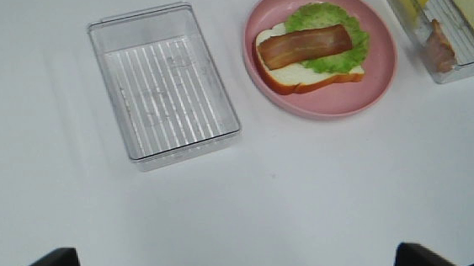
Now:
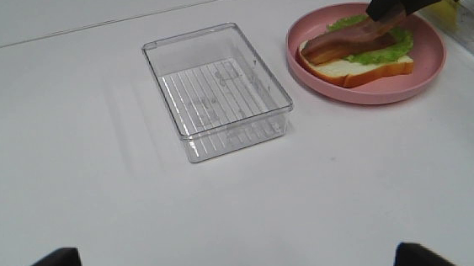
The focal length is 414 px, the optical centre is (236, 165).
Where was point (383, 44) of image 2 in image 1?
[339, 48]
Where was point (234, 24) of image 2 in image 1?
[189, 6]
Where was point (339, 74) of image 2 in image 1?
[291, 82]
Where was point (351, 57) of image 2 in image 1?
[306, 62]
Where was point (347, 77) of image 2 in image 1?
[298, 85]
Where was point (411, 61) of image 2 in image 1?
[362, 72]
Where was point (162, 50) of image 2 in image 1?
[110, 28]
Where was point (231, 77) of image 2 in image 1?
[184, 63]
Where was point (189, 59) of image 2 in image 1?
[140, 37]
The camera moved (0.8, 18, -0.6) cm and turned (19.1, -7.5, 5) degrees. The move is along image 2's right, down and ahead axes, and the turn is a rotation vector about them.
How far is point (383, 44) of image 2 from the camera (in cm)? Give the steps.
Same point in image 1: (339, 48)
Lens distortion: small
Corrected for the turn = (339, 48) rotated by (-19.1, 7.5, -5) degrees = (389, 176)
Parallax in y = 176 - 44 = 132 px
Pixels from centre = 176 - 165 = 11 px
Depth = (focal length · move down - pixels from centre · move ahead) / parallax = (414 · 18 - 11 · (-0.6)) / 132 = (7452 - (-6.6)) / 132 = 7458.6 / 132 = 56.5 cm
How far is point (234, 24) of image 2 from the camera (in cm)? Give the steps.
Same point in image 1: (189, 6)
Lens distortion: small
Corrected for the turn = (189, 6) rotated by (-19.1, 7.5, -5) degrees = (238, 154)
Parallax in y = 154 - 24 = 130 px
Pixels from centre = 154 - 165 = -11 px
Depth = (focal length · move down - pixels from centre · move ahead) / parallax = (414 · 18 - (-11) · (-0.6)) / 130 = (7452 - 6.6) / 130 = 7445.4 / 130 = 57.3 cm
